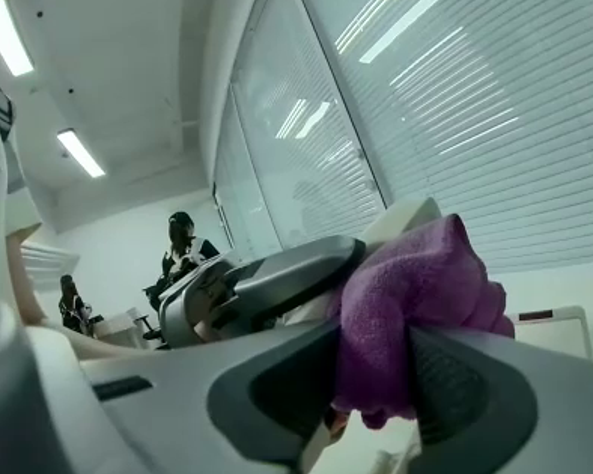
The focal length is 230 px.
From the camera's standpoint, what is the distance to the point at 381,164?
0.660 m

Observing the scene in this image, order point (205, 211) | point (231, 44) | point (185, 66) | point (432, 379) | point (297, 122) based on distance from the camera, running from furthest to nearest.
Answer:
point (205, 211), point (185, 66), point (231, 44), point (297, 122), point (432, 379)

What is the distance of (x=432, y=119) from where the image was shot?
44.6 centimetres

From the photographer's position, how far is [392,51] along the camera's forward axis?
18.15 inches

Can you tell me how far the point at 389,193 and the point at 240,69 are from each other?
60.93 inches

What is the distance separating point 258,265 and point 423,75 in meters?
0.592

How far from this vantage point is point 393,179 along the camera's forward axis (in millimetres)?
638

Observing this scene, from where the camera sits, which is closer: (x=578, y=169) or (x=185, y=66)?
(x=578, y=169)

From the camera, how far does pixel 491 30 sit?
230mm

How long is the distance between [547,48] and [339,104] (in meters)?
0.628

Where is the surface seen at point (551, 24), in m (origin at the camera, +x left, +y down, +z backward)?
(-0.430, -0.383, -0.124)

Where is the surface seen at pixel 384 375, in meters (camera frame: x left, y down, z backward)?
(-0.033, 0.061, -0.087)

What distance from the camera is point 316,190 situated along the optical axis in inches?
40.75

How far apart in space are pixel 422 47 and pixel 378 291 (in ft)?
2.052

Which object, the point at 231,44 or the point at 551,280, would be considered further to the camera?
the point at 231,44

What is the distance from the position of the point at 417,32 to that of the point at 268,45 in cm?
96.2

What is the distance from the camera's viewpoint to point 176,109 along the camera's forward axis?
8.691ft

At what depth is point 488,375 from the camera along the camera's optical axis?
45mm

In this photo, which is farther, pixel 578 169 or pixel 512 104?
pixel 512 104

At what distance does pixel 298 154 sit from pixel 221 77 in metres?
1.405

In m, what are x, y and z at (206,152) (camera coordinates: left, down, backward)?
(1.272, -1.102, -3.060)

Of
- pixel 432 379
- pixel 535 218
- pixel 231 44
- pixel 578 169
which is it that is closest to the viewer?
pixel 432 379

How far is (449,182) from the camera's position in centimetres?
47.6
